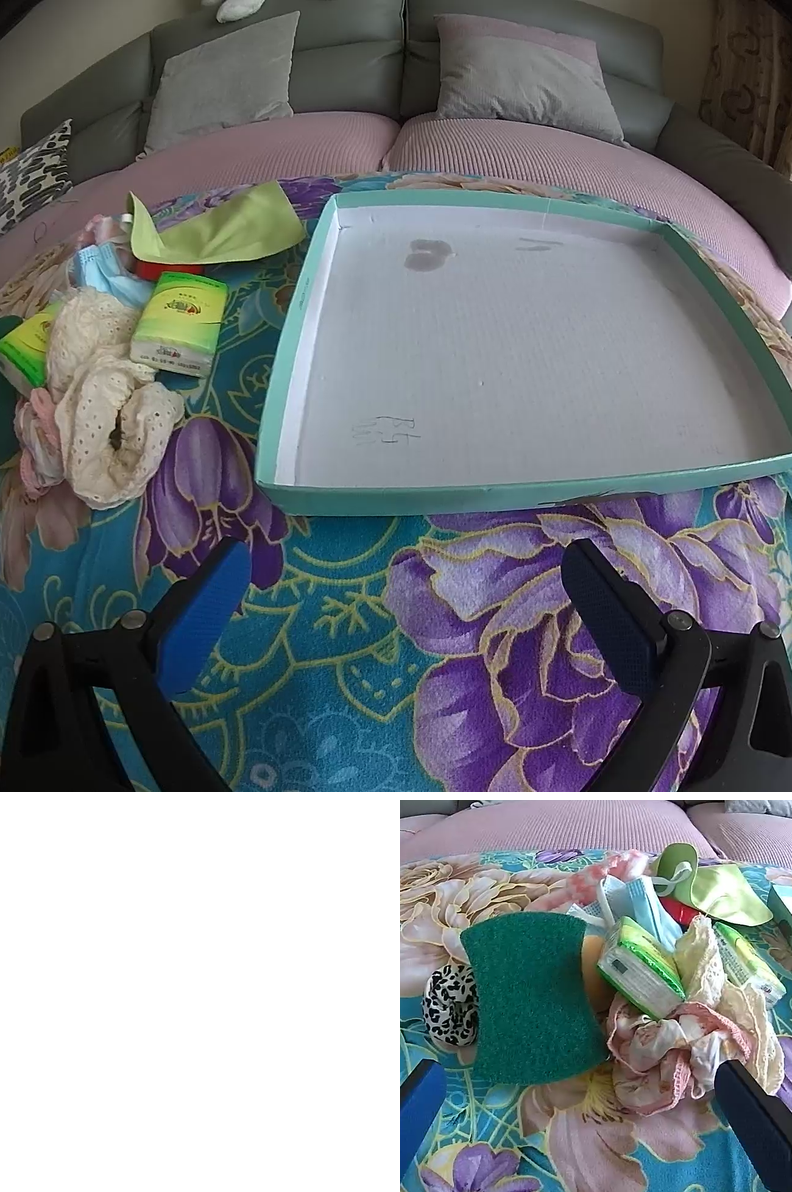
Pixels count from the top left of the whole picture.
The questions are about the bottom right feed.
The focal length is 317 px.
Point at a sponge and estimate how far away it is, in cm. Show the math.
Pixel: (531, 998)
Edges: (525, 912), (544, 1084)
Span in pixels = √((544 − 525)² + (1084 − 912)²) = 173 px
Actual span ≈ 9.8 cm
Depth = focal length × actual span / span in pixels = 317 × 9.8 / 173 = 18.0 cm
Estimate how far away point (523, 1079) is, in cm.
15.7
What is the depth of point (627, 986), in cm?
16.0
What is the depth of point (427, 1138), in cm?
15.0
